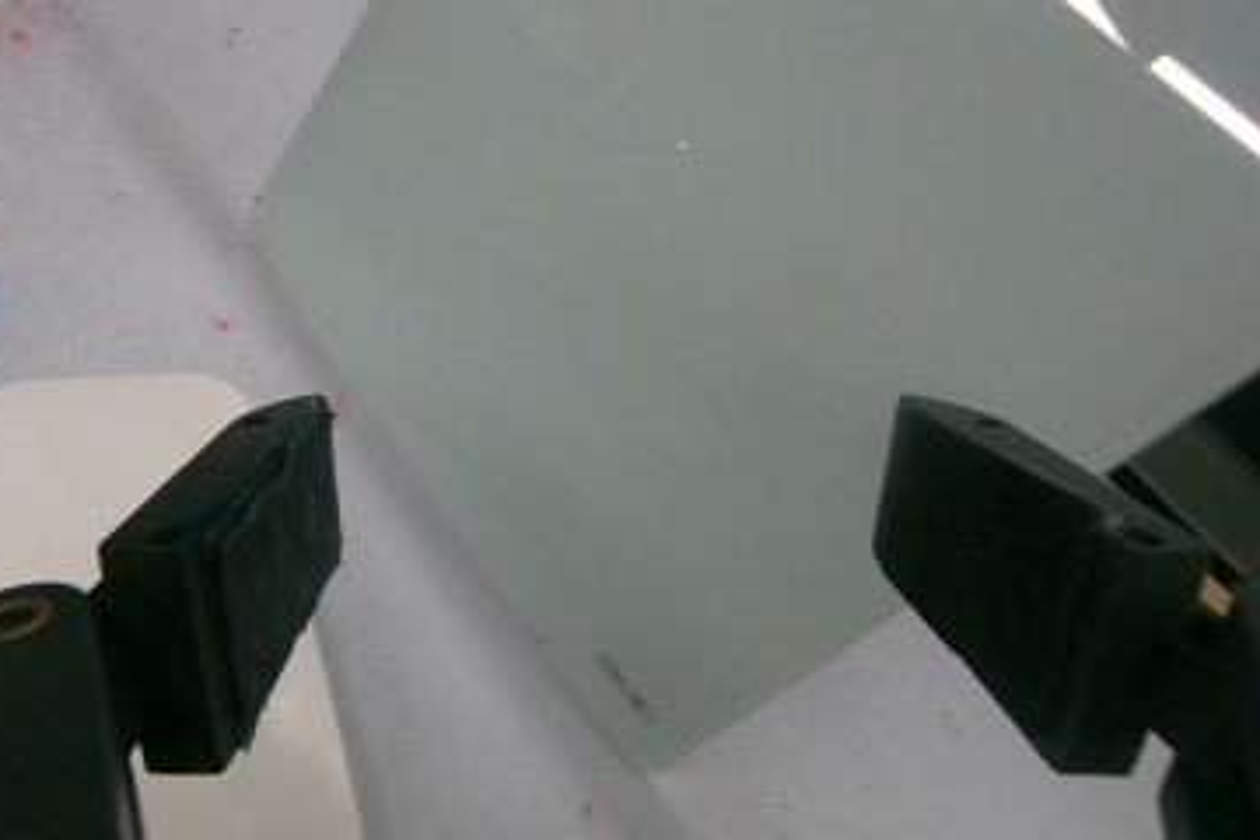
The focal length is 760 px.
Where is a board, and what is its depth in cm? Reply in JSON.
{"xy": [785, 316], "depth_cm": 16.7}
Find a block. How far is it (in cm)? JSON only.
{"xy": [71, 474], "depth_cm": 17.3}
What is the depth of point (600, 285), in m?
0.189
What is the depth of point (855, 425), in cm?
16.2
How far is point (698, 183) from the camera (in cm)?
17.3
